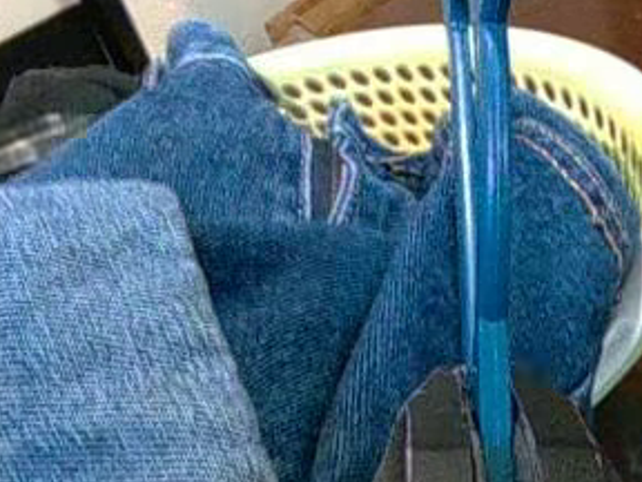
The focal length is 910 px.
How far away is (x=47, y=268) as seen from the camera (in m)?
0.168

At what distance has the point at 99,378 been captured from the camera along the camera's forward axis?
5.80 inches

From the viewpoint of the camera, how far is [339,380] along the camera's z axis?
0.586ft

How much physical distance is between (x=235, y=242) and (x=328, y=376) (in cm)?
4.2

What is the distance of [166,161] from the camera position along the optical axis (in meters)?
0.262

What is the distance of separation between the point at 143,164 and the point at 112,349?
0.116 meters

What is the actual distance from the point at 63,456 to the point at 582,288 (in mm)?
119

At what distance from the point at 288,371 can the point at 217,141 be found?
108 mm

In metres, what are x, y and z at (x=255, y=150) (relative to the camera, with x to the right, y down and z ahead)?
(-0.019, -0.027, 0.271)

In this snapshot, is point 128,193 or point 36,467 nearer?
point 36,467

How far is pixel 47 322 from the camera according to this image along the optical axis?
0.158 m

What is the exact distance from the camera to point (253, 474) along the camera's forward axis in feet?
0.440

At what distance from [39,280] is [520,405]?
4.04 inches

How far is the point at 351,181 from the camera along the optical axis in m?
0.266

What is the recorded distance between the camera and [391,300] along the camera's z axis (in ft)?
0.606

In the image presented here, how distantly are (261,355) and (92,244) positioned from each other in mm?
39

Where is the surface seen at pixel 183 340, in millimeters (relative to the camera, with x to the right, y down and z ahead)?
(-23, 17, 154)

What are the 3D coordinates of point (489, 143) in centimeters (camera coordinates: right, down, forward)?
(1.8, -1.0, 9.5)

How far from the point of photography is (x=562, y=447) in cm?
8.5
